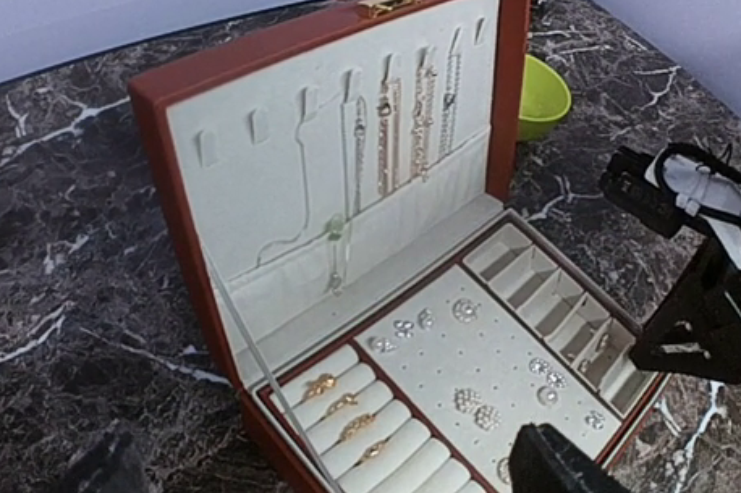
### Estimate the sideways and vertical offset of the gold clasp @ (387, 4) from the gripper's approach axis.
2.9 centimeters right, 5.5 centimeters up

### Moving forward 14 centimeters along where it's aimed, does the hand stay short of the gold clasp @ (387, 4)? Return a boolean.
true

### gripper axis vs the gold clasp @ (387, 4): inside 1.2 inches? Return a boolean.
false

